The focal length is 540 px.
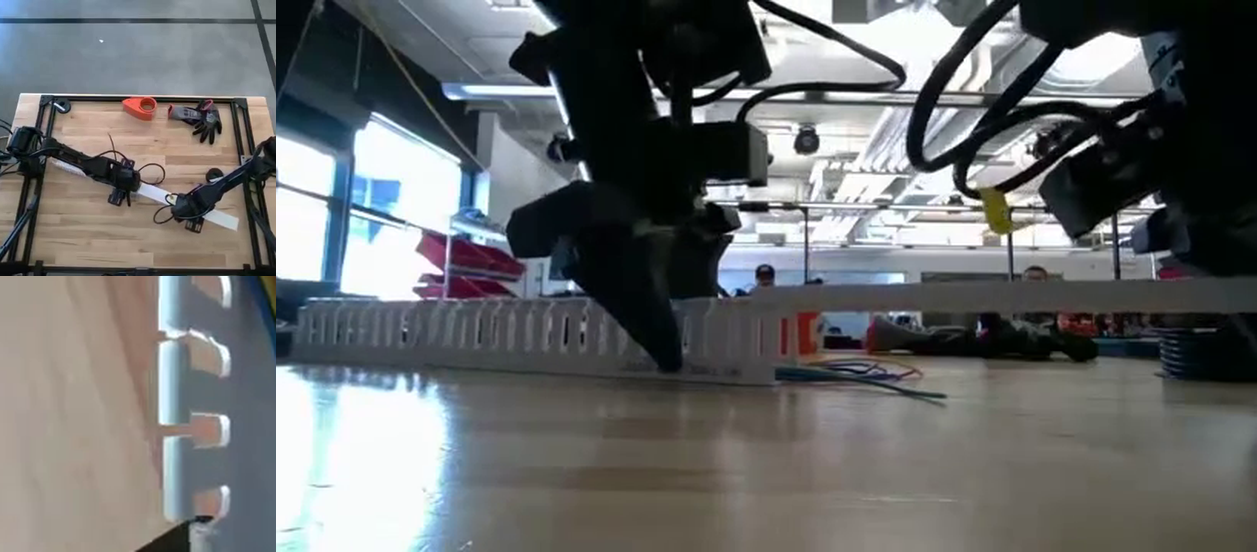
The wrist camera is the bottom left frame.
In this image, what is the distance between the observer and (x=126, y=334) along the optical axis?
0.458ft

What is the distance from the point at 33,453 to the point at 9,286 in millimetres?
44

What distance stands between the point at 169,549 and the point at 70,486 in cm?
6.1

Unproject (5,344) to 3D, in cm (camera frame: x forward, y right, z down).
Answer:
(15.5, -3.3, -1.8)

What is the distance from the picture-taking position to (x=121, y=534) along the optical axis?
0.453 ft

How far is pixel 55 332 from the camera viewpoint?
14.8cm

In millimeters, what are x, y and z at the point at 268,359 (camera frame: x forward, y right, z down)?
(94, 23, -10)

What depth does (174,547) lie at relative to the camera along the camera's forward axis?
88mm

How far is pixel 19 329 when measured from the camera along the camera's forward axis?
0.502ft

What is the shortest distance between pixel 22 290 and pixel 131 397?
0.04 m

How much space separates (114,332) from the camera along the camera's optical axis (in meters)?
0.14

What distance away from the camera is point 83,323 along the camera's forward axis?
0.476ft

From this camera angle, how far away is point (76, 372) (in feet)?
0.48

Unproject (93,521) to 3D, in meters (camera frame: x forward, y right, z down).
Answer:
(0.142, -0.011, 0.027)

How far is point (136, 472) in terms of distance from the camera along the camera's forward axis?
0.450ft
